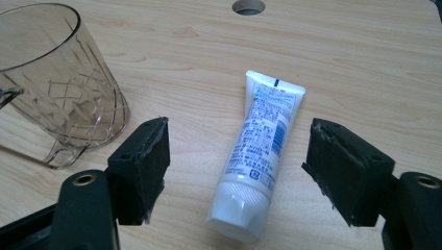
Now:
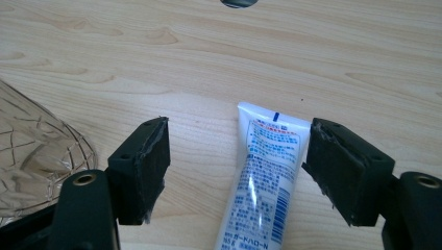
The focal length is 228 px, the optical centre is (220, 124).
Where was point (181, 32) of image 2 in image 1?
[201, 30]
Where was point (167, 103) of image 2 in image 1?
[188, 76]
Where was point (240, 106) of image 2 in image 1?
[247, 74]
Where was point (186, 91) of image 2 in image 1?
[203, 68]
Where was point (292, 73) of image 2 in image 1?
[290, 58]
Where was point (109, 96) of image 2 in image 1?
[141, 71]
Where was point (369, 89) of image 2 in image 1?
[352, 69]
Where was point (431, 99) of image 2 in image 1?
[402, 77]
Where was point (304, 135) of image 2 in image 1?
[299, 97]
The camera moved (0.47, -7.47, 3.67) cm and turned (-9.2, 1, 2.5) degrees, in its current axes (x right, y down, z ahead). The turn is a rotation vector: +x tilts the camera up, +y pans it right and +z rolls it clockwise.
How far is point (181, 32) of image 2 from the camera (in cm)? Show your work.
In image 1: (201, 30)
Lens distortion: small
With the camera's turn undone = (201, 30) rotated by (9.2, -1, -2.5) degrees = (190, -15)
Shift in y = -15 - 32 = -47 px
Pixels from centre = -15 - 124 = -139 px
Depth = (focal length * move down - pixels from centre * move ahead) / shift = (228 * (-7.47) - (-139) * 3.67) / (-47) = (-1703.16 - (-510.13)) / (-47) = -1193.03 / (-47) = 25.4 cm
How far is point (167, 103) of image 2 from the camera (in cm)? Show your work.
In image 1: (188, 76)
Lens distortion: small
With the camera's turn undone = (188, 76) rotated by (9.2, -1, -2.5) degrees = (179, 38)
Shift in y = 38 - 103 = -65 px
Pixels from centre = 38 - 124 = -86 px
Depth = (focal length * move down - pixels from centre * move ahead) / shift = (228 * (-7.47) - (-86) * 3.67) / (-65) = (-1703.16 - (-315.62)) / (-65) = -1387.54 / (-65) = 21.3 cm
